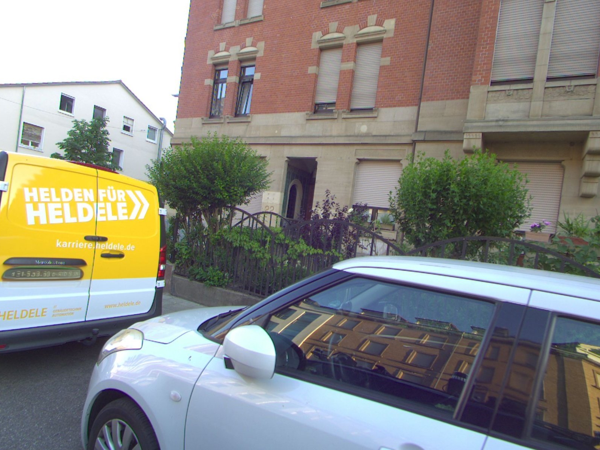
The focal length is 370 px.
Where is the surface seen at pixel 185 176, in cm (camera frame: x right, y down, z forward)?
(-193, -79, 625)

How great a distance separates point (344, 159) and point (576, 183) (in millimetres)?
6035

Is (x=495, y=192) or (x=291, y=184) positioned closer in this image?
(x=495, y=192)

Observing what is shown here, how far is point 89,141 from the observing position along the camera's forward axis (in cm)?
2664

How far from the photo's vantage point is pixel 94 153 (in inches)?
1065

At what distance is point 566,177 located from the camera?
8.66 m

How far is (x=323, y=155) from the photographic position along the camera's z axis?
40.1ft

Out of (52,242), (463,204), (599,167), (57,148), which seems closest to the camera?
(52,242)

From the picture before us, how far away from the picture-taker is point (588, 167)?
8.01 meters

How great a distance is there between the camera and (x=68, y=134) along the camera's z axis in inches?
986

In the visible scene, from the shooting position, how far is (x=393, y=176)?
11222mm

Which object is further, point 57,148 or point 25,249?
point 57,148

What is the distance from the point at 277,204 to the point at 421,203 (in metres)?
8.73

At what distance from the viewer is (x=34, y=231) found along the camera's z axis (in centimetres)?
293

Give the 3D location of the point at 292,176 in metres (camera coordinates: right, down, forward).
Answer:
(-0.27, -1.72, 13.64)

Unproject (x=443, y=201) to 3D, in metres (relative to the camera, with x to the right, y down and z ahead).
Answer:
(1.80, -0.28, 4.64)

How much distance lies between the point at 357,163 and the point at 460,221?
738cm

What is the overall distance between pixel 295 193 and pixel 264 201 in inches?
59.1

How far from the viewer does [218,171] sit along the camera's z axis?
5973 mm

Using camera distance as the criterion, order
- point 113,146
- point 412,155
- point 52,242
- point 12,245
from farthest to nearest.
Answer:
point 113,146
point 412,155
point 52,242
point 12,245

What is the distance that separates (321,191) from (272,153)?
246cm

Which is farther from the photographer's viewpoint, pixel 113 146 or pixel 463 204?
pixel 113 146

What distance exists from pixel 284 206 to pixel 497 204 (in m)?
9.44
